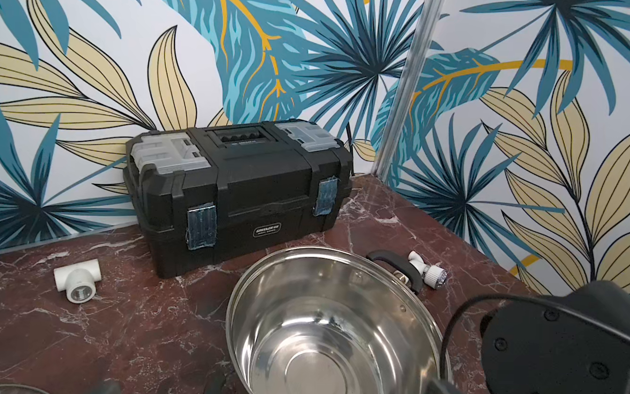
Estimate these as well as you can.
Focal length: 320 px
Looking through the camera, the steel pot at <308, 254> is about 47.3 centimeters away.
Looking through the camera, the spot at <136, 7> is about 48.5 centimeters away.
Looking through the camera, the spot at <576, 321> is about 15.9 centimeters away.
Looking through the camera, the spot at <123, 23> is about 48.1 centimeters away.
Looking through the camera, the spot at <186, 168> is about 46.8 centimeters away.
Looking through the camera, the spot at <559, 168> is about 71.1 centimeters away.
